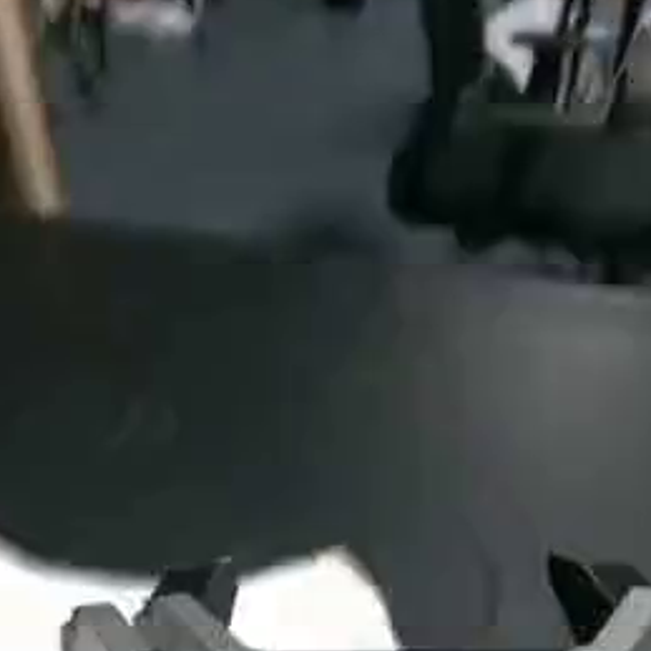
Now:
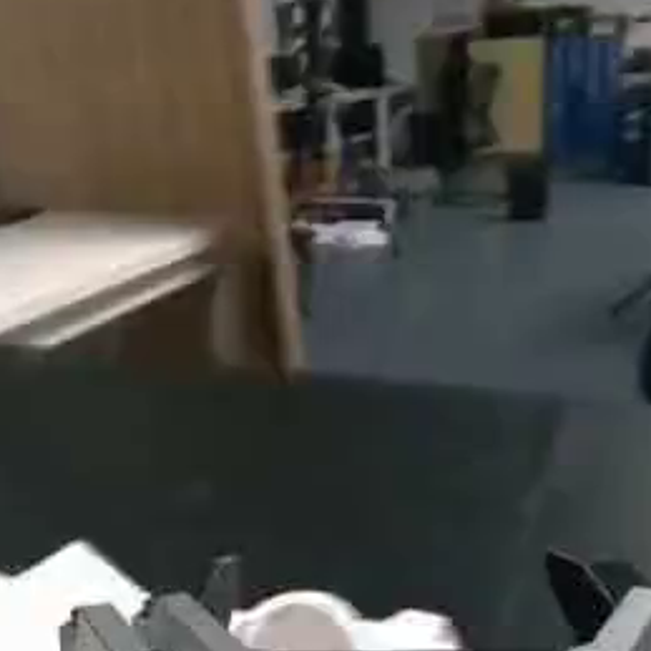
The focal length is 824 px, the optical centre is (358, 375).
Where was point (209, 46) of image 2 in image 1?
out of view
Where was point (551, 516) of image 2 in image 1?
[91, 334]
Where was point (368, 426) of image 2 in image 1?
out of view
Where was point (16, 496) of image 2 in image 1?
out of view
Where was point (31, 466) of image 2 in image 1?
out of view
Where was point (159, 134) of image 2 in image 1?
out of view
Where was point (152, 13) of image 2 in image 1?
out of view
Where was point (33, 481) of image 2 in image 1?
out of view
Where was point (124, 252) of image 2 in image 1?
out of view
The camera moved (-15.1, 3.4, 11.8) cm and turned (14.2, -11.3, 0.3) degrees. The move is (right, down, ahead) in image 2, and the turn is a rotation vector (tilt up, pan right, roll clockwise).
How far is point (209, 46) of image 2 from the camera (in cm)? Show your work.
In image 1: out of view, so can't triangulate
Depth ~ 135.9 cm
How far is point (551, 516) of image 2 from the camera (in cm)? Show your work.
In image 1: (91, 334)
Lens distortion: small
Corrected for the turn = (91, 334) rotated by (-14.2, 11.3, -0.3) degrees = (260, 539)
Shift in x = 260 - 551 = -291 px
Pixels from centre = 260 - 358 = -98 px
Depth = (focal length * move right - pixels from centre * move ahead) / shift = (824 * (-15.1) - (-98) * 11.8) / (-291) = (-12442.4 - (-1156.4)) / (-291) = -11286 / (-291) = 38.8 cm
